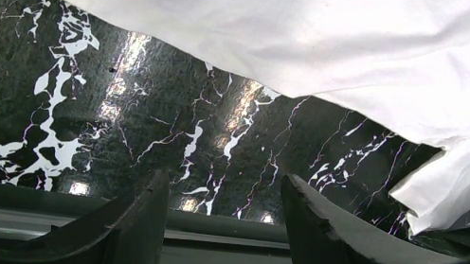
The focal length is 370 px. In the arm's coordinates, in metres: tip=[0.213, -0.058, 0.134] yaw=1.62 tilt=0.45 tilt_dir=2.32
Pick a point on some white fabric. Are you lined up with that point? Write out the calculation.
White fabric: pixel (377, 8)
Going straight down, the gripper lands at: (163, 64)
Error right in the image ≈ 0.159 m
Error up in the image ≈ 0.027 m
Image right, in the arm's axes = (cos(yaw), sin(yaw)) = (cos(1.62), sin(1.62)) = (-0.049, 0.999)
Image up, in the arm's axes = (-sin(yaw), cos(yaw)) = (-0.999, -0.049)
Move = error right * image right + error up * image up = 0.159 * (-0.049, 0.999) + 0.027 * (-0.999, -0.049) = (-0.035, 0.158) m
Goal = tip + move = (0.213, -0.058) + (-0.035, 0.158) = (0.178, 0.100) m
Length of the move = sqrt((-0.035)^2 + 0.158^2) = 0.162 m
Lined up (within 0.02 m)? 0.162 >= 0.02, so no
